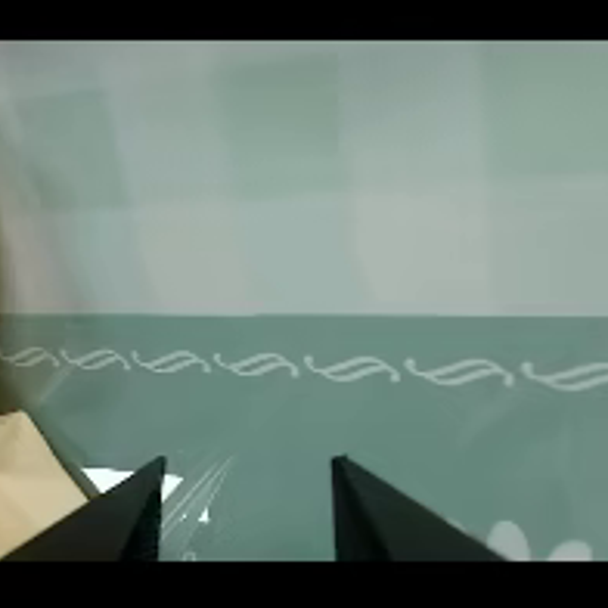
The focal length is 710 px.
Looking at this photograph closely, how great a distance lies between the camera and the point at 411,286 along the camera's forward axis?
0.786 feet

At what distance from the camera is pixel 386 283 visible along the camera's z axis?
24.1 cm

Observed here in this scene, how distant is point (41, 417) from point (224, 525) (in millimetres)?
97

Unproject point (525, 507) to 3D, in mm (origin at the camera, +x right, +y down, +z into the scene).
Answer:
(77, 71, 252)

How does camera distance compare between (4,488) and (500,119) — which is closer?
(500,119)

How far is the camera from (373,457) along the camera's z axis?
0.266m

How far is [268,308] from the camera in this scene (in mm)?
258

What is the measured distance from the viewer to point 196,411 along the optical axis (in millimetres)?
285

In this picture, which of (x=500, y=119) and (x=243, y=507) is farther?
(x=243, y=507)

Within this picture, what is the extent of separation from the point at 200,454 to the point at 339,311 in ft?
0.302

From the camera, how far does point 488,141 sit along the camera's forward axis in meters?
0.217

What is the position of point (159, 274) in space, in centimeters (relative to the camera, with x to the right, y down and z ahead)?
(-5.5, -1.1, 26.7)

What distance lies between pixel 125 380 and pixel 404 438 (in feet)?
0.382

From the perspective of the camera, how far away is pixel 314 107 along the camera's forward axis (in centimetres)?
22.8

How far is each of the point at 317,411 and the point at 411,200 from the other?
0.285ft

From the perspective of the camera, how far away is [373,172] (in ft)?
0.753

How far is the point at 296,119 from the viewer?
0.230 metres

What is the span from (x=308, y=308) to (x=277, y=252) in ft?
0.075

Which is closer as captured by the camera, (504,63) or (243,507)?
(504,63)

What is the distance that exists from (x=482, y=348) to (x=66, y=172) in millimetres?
162

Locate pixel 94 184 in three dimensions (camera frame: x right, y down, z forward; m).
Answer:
(-0.078, -0.044, 0.261)
